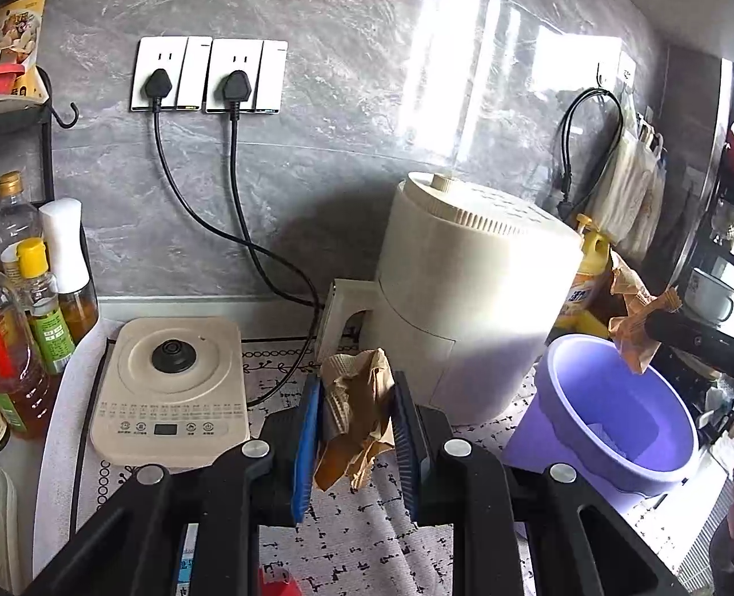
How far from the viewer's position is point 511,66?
16.25 inches

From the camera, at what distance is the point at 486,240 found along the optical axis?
0.28 m

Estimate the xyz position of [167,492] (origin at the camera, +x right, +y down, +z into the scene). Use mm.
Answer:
(-44, 44, 60)

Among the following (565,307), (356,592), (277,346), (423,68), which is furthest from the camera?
(565,307)

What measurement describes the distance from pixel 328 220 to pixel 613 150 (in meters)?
0.57

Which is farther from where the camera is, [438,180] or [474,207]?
[438,180]

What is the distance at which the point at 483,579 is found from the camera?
0.134ft

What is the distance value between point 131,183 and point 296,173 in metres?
0.21

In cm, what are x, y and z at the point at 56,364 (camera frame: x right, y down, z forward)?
(-35.6, 7.9, 28.0)

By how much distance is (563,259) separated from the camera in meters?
0.30

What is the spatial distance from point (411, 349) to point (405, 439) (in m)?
0.26

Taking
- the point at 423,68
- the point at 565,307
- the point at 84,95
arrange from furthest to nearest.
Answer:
the point at 565,307, the point at 423,68, the point at 84,95

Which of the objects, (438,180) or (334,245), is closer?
(438,180)

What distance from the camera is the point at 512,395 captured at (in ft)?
1.32

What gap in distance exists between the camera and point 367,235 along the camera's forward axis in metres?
0.49

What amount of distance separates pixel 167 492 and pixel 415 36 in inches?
19.33

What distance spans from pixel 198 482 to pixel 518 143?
586 millimetres

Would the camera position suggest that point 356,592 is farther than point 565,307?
No

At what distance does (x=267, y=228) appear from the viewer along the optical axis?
435mm

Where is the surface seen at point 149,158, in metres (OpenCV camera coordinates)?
(-0.252, -0.164, 0.330)

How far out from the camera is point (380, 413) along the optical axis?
0.11 meters

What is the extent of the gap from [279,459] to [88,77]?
445 mm

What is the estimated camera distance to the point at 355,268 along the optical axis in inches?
20.19
